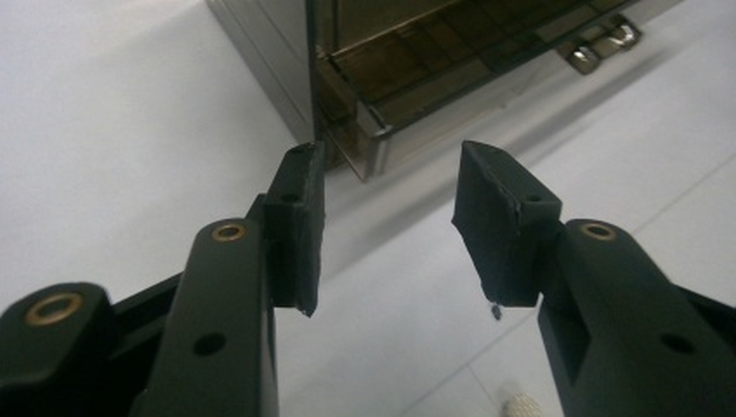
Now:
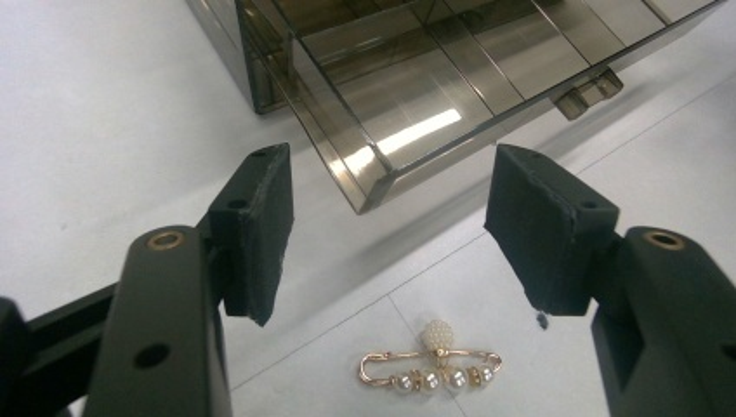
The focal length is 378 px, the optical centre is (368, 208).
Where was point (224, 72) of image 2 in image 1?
[282, 125]
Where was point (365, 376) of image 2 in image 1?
out of view
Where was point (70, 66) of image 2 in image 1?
[132, 132]
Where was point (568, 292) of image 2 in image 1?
on the gripper
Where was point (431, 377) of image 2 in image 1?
out of view
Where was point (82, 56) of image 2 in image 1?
[142, 120]
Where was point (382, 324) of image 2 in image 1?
[464, 397]
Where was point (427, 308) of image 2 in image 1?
[508, 377]
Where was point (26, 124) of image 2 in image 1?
[100, 200]
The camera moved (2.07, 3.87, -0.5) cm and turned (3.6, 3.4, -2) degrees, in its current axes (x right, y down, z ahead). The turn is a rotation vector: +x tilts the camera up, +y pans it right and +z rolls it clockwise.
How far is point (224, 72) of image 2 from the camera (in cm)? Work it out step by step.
Same point in image 1: (282, 125)
Lens distortion: small
Corrected for the turn = (282, 125) rotated by (-3.6, -3.4, 2) degrees = (262, 145)
Parallax in y = 145 - 72 = 73 px
Pixels from centre = 145 - 208 = -63 px
Depth = (focal length × move down - pixels from centre × move ahead) / parallax = (378 × 3.87 - (-63) × (-0.5)) / 73 = (1462.86 - 31.5) / 73 = 1431.36 / 73 = 19.6 cm
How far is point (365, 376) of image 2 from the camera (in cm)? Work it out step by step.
Same point in image 1: out of view, so can't triangulate
Estimated depth ≈ 13.7 cm
